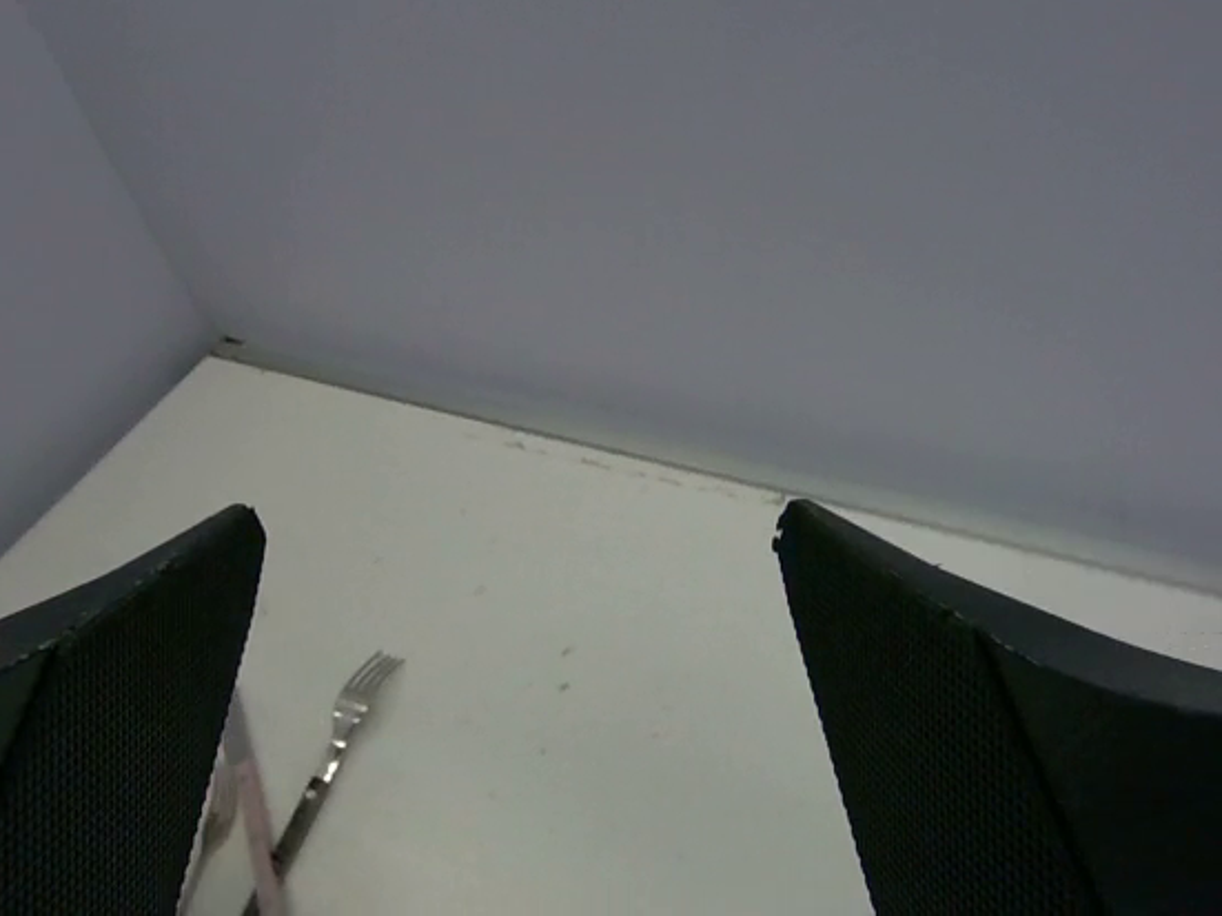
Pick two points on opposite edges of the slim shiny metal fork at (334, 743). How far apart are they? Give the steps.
Actual span: about 14.6 cm
Edges: (273, 855), (383, 655)
Span in pixels = sqrt((383 - 273)^2 + (855 - 655)^2) = 228 px
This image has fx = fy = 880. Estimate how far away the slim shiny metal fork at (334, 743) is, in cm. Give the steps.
Distance = focal length * actual span / span in pixels = 880 * 14.6 / 228 = 56.4 cm
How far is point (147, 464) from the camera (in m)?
0.869
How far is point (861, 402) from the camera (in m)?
0.626
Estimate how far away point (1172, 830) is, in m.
0.060
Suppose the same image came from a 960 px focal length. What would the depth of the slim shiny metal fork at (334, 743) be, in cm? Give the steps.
Distance = focal length * actual span / span in pixels = 960 * 14.6 / 228 = 61.5 cm
